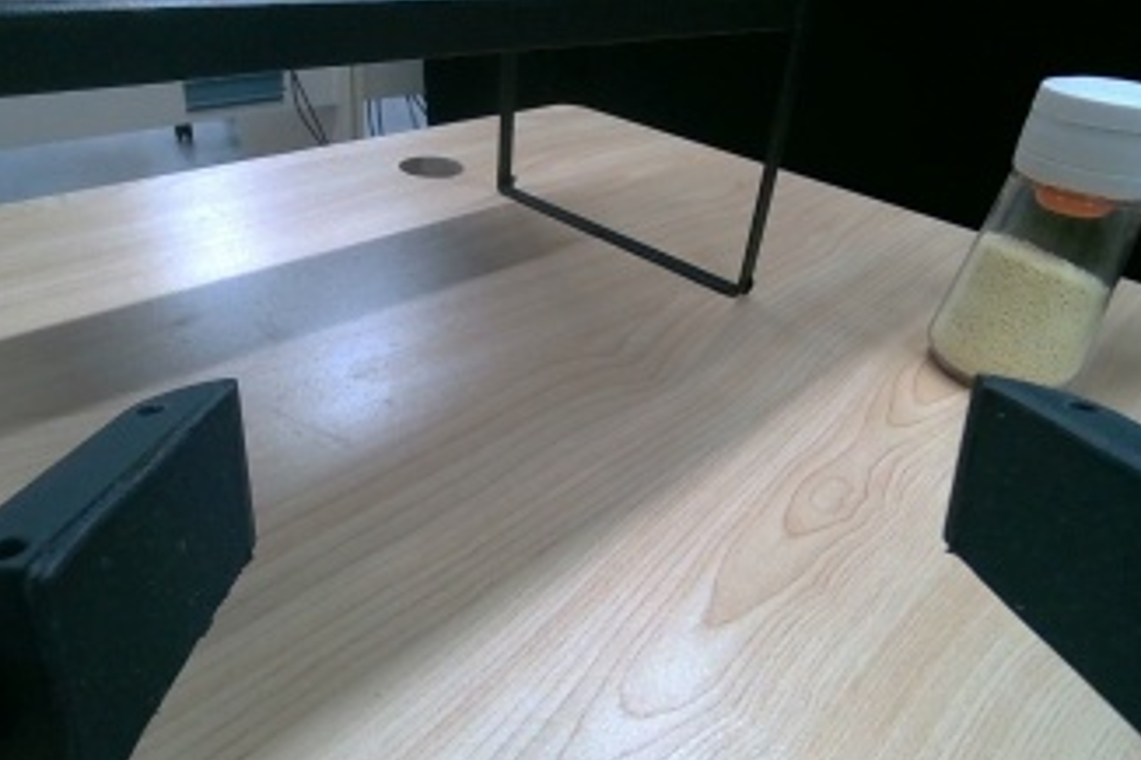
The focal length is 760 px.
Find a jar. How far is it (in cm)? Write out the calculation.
Location: (1065, 239)
Endpoints: (998, 199), (1126, 263)
Apparent size = √((1126 - 998)² + (263 - 199)²) = 143 px
Physical size ≈ 5.6 cm
Depth = focal length × physical size / apparent size = 760 × 5.6 / 143 = 29.8 cm
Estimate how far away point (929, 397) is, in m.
0.35
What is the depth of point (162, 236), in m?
0.44
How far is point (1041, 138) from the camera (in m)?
0.30
